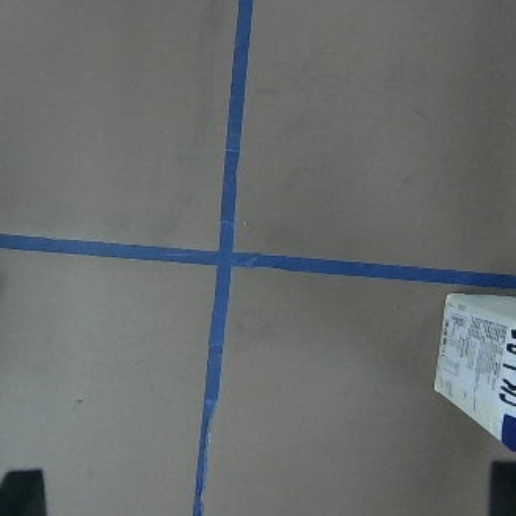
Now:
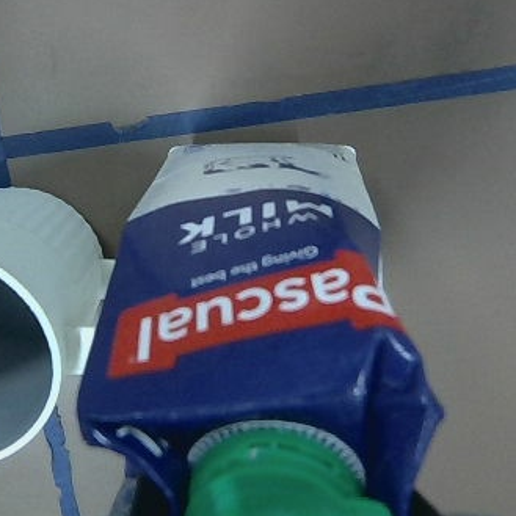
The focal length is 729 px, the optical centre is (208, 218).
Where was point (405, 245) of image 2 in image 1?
[118, 345]
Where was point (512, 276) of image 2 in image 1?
[179, 378]
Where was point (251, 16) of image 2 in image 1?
[51, 190]
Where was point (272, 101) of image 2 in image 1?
[54, 241]
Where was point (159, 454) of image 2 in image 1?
moved
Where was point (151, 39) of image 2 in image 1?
out of view
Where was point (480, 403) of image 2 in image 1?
[149, 461]
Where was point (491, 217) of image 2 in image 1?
[172, 338]
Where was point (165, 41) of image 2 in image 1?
out of view
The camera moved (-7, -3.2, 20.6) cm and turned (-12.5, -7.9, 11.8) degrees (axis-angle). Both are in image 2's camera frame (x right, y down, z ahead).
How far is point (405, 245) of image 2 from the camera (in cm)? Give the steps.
Match in image 1: (118, 345)
Lens distortion: small
With the camera's turn undone = (118, 345) rotated by (12.5, 7.9, -11.8) degrees = (230, 190)
Parallax in x = 230 - 405 = -175 px
Pixels from centre = 230 - 208 = 22 px
Depth = (focal length × move right - pixels from centre × move ahead) / parallax = (729 × (-7) - 22 × 20.6) / (-175) = (-5103 - 453.2) / (-175) = -5556.2 / (-175) = 31.7 cm
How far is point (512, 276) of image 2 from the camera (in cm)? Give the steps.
Match in image 1: (179, 378)
Lens distortion: small
With the camera's turn undone = (179, 378) rotated by (12.5, 7.9, -11.8) degrees = (296, 210)
Parallax in x = 296 - 512 = -216 px
Pixels from centre = 296 - 208 = 88 px
Depth = (focal length × move right - pixels from centre × move ahead) / parallax = (729 × (-7) - 88 × 20.6) / (-216) = (-5103 - 1812.8) / (-216) = -6915.8 / (-216) = 32.0 cm
